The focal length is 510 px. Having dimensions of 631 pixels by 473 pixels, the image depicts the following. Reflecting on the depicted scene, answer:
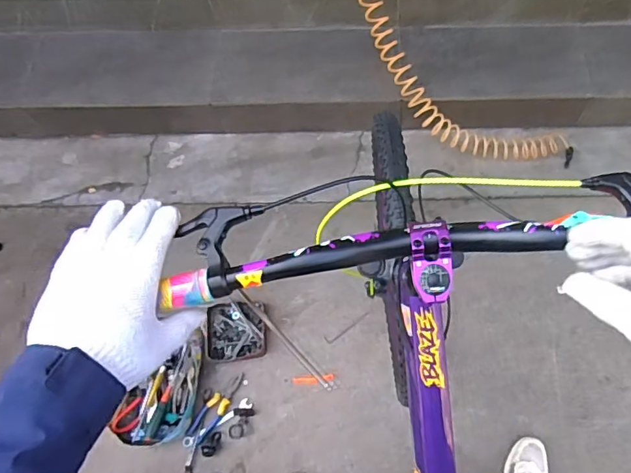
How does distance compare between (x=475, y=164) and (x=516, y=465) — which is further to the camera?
(x=475, y=164)

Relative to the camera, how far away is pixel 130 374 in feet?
1.475

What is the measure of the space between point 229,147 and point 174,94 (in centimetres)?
22.7

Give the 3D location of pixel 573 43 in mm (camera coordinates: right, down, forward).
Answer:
(813, -607, 1472)

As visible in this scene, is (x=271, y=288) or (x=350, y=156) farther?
(x=350, y=156)

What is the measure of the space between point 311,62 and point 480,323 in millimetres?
938

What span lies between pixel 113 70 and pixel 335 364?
111.0 centimetres

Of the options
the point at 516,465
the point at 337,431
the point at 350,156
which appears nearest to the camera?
the point at 516,465

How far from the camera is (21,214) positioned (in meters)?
1.658

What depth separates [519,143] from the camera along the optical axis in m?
1.520

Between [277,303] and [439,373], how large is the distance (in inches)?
35.12

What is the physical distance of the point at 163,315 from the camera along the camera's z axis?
0.491m

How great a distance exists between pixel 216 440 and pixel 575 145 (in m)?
1.359

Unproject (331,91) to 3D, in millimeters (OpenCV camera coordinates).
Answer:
(56, -437, 1516)

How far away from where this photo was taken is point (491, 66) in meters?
1.539

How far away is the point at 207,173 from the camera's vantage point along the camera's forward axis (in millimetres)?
1668

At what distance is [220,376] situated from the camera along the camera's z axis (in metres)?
1.422

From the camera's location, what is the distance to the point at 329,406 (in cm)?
136.2

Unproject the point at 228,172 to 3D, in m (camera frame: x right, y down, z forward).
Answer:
(-0.262, -0.206, 1.657)

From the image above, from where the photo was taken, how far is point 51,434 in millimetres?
386

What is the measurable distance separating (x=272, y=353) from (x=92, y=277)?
39.96 inches

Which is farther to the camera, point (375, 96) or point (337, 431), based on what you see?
point (375, 96)

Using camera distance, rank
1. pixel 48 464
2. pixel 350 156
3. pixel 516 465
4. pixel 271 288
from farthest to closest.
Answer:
pixel 350 156 → pixel 271 288 → pixel 516 465 → pixel 48 464
